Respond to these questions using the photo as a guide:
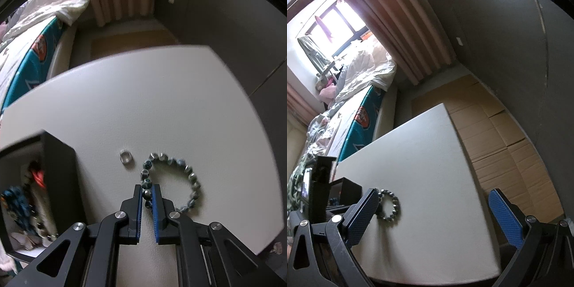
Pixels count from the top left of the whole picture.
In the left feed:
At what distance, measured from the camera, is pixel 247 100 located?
160 millimetres

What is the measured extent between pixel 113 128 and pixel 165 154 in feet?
0.209

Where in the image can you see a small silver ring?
(126, 158)

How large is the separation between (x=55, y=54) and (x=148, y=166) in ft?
2.428

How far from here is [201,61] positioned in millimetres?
182

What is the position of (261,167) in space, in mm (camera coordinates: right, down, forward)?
(161, 28, 131)

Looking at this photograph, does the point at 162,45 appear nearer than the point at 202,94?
No

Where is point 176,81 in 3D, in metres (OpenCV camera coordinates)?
(0.045, -0.084, 0.167)

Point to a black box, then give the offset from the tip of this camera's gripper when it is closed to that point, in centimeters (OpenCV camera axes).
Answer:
[61,176], offset (-7.3, -1.7, -2.9)

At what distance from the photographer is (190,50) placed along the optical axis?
0.191m

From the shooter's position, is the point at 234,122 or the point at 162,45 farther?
the point at 162,45

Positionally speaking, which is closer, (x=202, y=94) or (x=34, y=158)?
(x=34, y=158)

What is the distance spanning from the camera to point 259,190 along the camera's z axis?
0.399ft

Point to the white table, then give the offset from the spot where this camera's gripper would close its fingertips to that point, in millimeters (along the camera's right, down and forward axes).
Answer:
(145, 100), offset (0, -97, 31)

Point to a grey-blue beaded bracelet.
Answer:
[186,171]

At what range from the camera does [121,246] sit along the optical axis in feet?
0.358

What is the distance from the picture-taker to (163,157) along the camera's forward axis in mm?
134

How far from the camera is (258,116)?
1.391ft

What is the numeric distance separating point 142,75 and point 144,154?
11.0 cm

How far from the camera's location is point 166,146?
0.466ft

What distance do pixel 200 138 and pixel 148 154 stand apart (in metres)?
0.061
